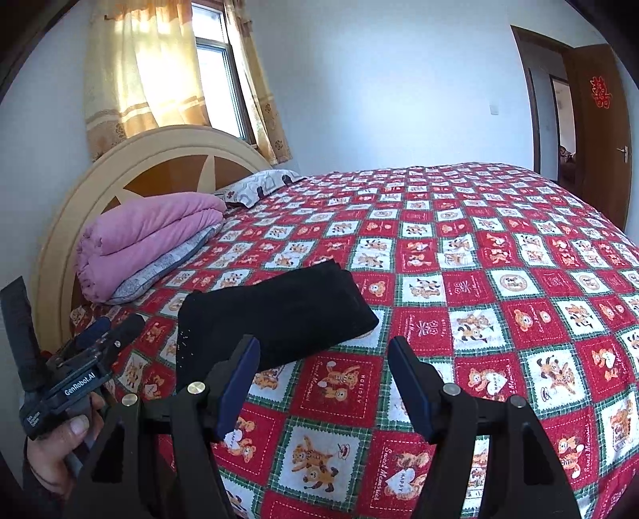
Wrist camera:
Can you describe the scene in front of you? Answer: You are in a bedroom, facing a bed with a curved headboard and a patterned cover of cartoon animals in squares. A dark folded cloth lies on the bed, with pillows and folded bedding near the headboard. There is a curtained window on the left, an open door on the right, and a person's hand holding the gripper at the lower left.
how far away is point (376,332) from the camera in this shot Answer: About 31.8 cm.
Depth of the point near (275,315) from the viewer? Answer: The camera is 32.7 cm from the point near (275,315).
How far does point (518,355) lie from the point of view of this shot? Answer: It's 21.5 cm away.
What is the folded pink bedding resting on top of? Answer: A pillow on the bed
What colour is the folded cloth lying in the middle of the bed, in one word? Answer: Black
